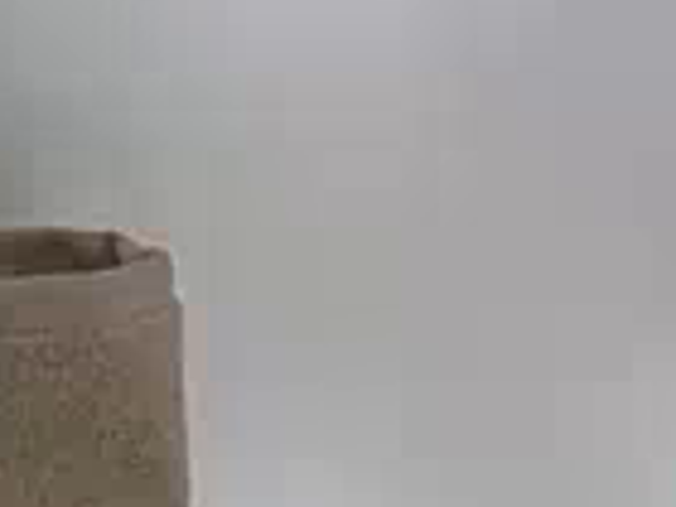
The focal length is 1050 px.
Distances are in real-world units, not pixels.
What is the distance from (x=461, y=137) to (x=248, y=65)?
109 millimetres

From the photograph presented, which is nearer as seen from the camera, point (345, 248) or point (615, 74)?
point (345, 248)

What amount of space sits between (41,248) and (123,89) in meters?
0.066

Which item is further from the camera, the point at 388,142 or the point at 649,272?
the point at 649,272

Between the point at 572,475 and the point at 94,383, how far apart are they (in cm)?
30.0

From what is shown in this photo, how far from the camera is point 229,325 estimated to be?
1.203 ft

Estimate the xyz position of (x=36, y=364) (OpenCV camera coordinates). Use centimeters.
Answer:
(-6.9, 2.6, 26.8)

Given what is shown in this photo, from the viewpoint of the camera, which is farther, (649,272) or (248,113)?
(649,272)

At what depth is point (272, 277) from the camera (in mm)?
376

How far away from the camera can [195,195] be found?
354 mm

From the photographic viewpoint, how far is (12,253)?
288 mm

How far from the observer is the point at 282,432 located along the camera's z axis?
0.384m

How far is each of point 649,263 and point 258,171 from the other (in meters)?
0.262

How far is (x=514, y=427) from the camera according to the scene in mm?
474

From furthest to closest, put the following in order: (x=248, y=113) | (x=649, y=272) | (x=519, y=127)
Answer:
(x=649, y=272), (x=519, y=127), (x=248, y=113)

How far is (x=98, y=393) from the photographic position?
0.280m

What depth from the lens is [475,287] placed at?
0.450 m

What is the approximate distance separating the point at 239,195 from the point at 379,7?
0.094m

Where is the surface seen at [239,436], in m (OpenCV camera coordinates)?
(-0.032, 0.063, 0.372)

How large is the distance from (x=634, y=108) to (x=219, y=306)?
265 millimetres

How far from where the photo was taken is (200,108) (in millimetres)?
354

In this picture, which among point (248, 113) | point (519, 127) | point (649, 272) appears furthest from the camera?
point (649, 272)

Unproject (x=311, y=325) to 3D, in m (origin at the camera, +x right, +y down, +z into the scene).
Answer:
(-0.008, 0.026, 0.390)
